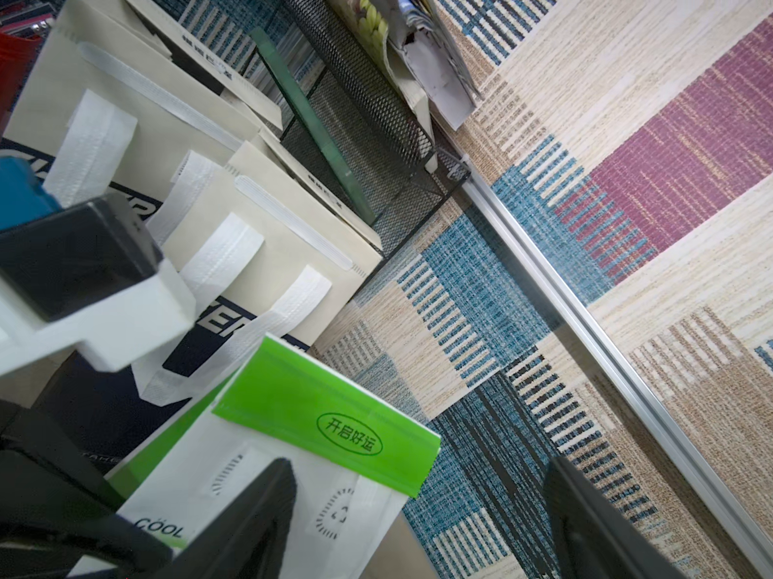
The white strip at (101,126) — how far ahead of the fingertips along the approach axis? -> 6.0 inches.
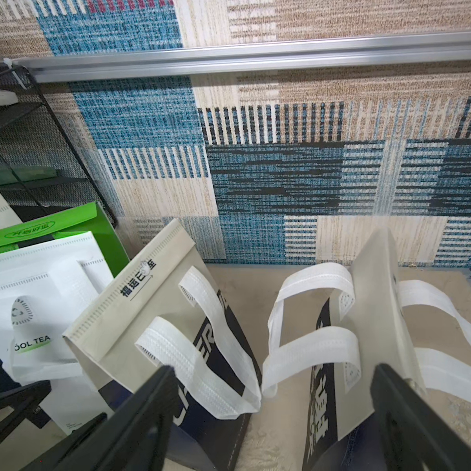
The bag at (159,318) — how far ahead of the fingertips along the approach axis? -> 3.7 inches.
